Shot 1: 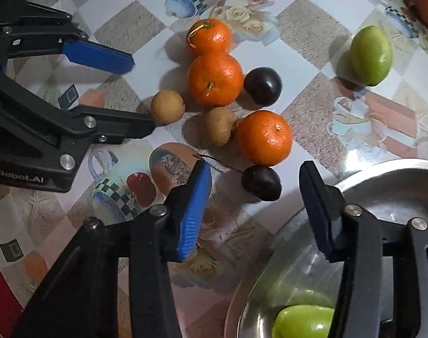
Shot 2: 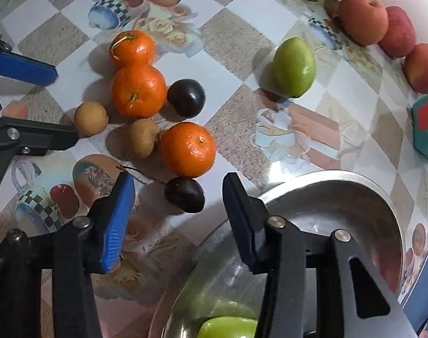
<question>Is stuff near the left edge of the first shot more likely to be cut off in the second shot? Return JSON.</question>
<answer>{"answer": "yes"}</answer>
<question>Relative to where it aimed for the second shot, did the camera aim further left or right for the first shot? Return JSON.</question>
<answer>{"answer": "left"}</answer>
